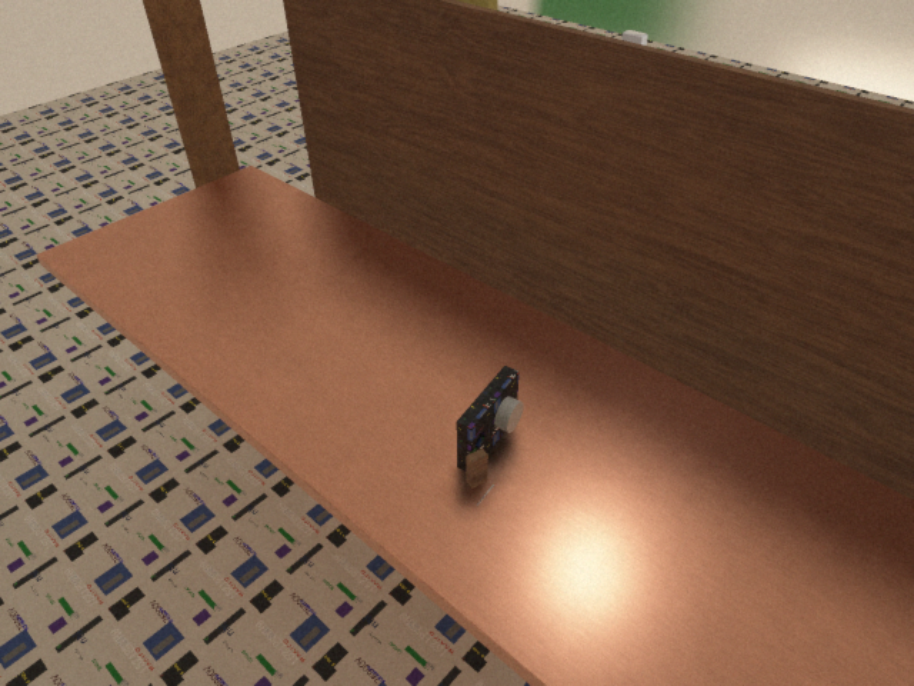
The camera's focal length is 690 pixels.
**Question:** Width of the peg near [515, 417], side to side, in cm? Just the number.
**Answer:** 5.1

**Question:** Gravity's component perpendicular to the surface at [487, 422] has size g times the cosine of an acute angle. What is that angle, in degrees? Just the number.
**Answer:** 89

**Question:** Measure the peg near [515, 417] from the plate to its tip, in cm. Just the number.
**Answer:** 2.2

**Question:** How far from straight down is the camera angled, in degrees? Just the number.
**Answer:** 49

